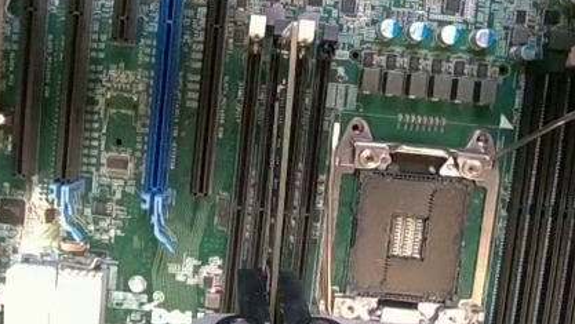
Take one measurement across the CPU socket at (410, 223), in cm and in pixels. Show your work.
True size ≈ 7.3 cm
Opposite edges: (403, 304), (417, 145)
Apparent size = sqrt((417 - 403)^2 + (304 - 145)^2) = 160 px
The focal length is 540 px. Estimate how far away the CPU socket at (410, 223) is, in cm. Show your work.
Distance from the camera = focal length * true size / apparent size = 540 * 7.3 / 160 = 24.6 cm
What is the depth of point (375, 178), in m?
0.243
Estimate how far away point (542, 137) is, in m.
0.240
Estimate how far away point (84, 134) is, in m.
0.248
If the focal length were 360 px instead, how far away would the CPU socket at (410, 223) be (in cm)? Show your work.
Distance from the camera = focal length * true size / apparent size = 360 * 7.3 / 160 = 16.4 cm
